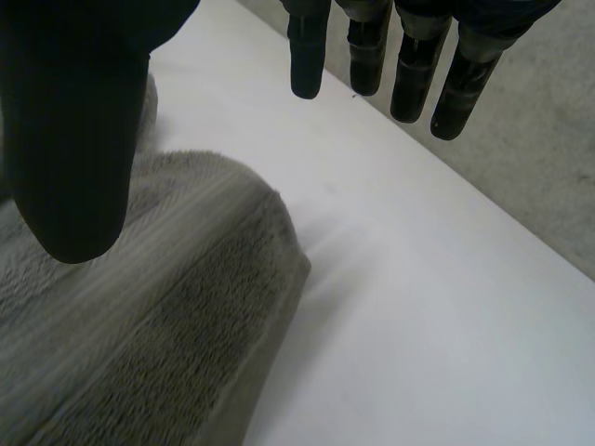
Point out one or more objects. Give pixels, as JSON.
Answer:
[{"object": "towel", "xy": [168, 317]}]

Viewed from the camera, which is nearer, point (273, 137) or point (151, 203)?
point (151, 203)

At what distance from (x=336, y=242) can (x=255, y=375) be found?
151 mm

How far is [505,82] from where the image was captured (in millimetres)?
551

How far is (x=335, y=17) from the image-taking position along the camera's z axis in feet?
2.167

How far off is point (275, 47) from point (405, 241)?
1.495 feet

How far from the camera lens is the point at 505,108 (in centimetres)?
56.1

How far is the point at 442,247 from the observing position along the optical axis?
0.397 m

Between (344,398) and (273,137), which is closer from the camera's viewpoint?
(344,398)

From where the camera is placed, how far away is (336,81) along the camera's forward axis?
0.679 meters

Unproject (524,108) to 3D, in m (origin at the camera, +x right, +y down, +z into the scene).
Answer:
(0.348, -0.169, 0.548)

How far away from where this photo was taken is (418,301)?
309 millimetres

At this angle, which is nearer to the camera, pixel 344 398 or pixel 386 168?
pixel 344 398

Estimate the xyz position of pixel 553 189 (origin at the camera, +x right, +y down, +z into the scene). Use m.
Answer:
(0.399, -0.048, 0.559)

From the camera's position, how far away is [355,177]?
414 mm

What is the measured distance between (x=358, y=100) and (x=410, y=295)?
0.446m

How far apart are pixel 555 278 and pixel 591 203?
0.136m

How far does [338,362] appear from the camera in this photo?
22.6cm
